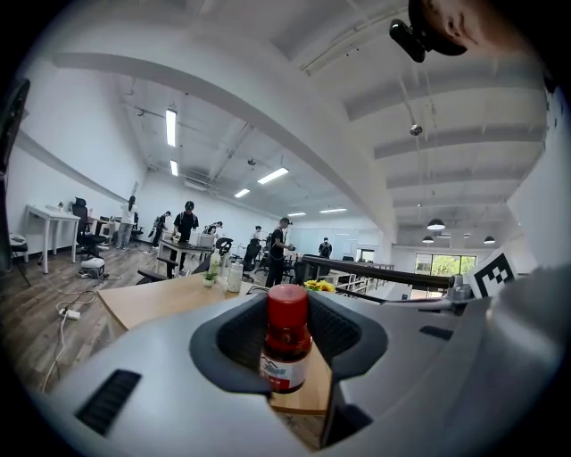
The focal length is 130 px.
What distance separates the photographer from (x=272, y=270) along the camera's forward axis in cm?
296.7

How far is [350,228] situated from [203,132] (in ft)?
19.049

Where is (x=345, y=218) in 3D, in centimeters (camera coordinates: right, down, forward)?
(252.1, -44.4, 536.9)

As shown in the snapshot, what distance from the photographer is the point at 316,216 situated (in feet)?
19.171

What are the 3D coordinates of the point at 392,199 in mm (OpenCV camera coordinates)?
(4106, -1133, 4347)

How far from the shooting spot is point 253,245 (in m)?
3.261

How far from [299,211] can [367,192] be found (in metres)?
3.853

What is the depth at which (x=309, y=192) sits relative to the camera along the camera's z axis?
5308 millimetres

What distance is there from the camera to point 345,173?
1.864 m

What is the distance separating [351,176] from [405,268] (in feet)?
18.592

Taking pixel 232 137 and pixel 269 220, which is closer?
pixel 232 137

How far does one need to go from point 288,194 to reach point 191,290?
18.250 feet

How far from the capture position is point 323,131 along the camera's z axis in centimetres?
151.6

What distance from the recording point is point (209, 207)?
16.645 ft

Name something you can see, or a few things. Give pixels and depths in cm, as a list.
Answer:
- bottle [288, 339]: 8.2 cm

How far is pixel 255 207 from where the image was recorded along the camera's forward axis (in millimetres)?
5938

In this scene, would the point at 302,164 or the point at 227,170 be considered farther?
the point at 227,170

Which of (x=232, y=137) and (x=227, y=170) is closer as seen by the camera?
(x=232, y=137)
